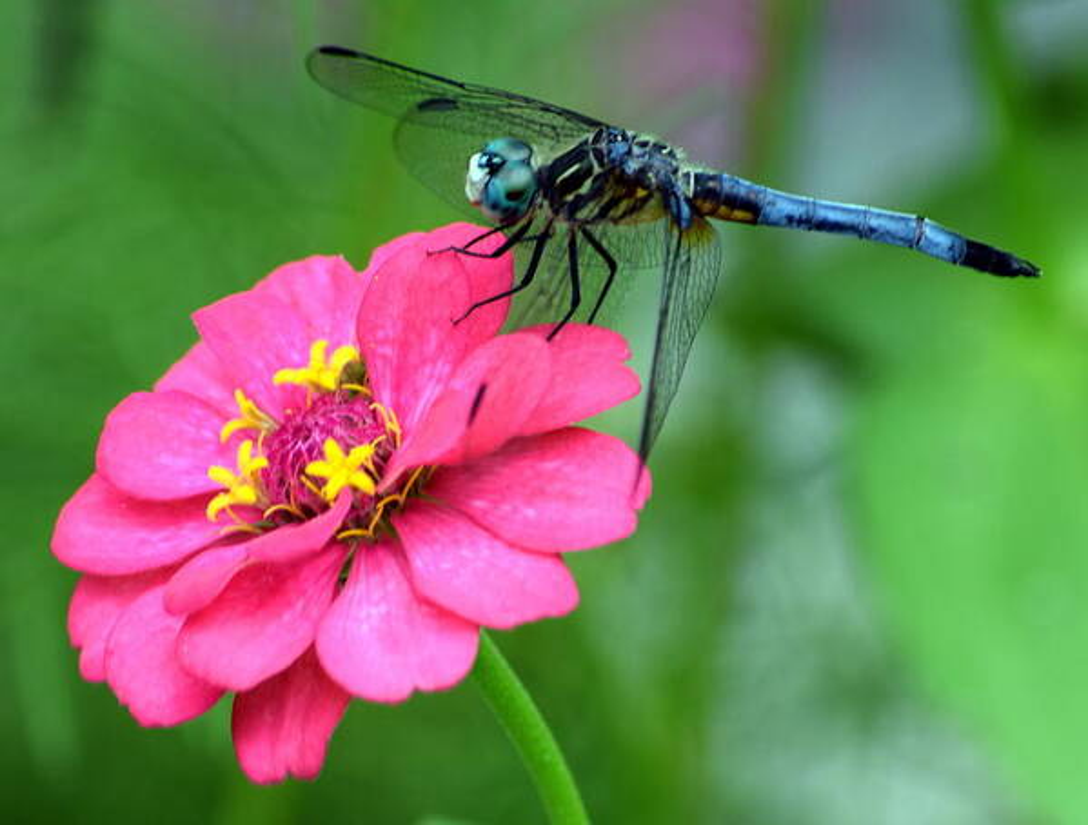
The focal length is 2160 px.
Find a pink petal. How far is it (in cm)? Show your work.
Location: (551, 491)
Edge pixels: (427, 491), (647, 489)
Span in pixels = sqrt((647 - 427)^2 + (491 - 489)^2) = 220 px
Real span ≈ 1.5 cm
Distance from the camera = focal length * real span / span in pixels = 2160 * 1.5 / 220 = 14.7 cm
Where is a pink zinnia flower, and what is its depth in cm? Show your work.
Location: (342, 496)
Edge pixels: (80, 660), (609, 333)
Span in pixels = sqrt((609 - 80)^2 + (660 - 333)^2) = 622 px
Real span ≈ 4.5 cm
Distance from the camera = focal length * real span / span in pixels = 2160 * 4.5 / 622 = 15.6 cm
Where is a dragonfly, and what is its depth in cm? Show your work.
Location: (602, 204)
Edge pixels: (307, 68), (1038, 275)
Span in pixels = sqrt((1038 - 307)^2 + (275 - 68)^2) = 760 px
Real span ≈ 6.4 cm
Distance from the camera = focal length * real span / span in pixels = 2160 * 6.4 / 760 = 18.2 cm
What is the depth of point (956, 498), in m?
0.243
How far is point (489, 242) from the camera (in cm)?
17.6
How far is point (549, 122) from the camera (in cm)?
19.6
